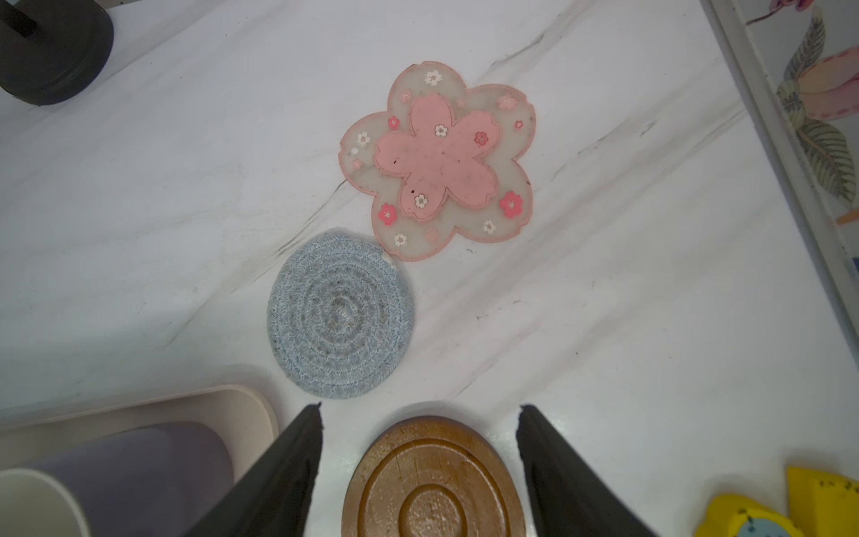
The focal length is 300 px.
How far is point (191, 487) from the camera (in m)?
0.17
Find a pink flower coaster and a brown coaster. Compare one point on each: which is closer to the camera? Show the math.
Pink flower coaster: pixel (434, 153), depth: about 23.4 cm
Brown coaster: pixel (431, 483), depth: about 18.4 cm
Compare the depths: 18.4 < 23.4
Closer: brown coaster
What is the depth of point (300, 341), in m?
0.21
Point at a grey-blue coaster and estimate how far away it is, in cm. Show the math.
Position in the image: (341, 308)
Edges: (270, 297), (409, 337)
Size in pixels = sqrt((409 - 270)^2 + (337 - 297)^2) = 145 px
Physical size: about 10.7 cm
Distance from the camera = focal length * physical size / size in pixels = 300 * 10.7 / 145 = 22.1 cm
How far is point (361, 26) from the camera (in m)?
0.27
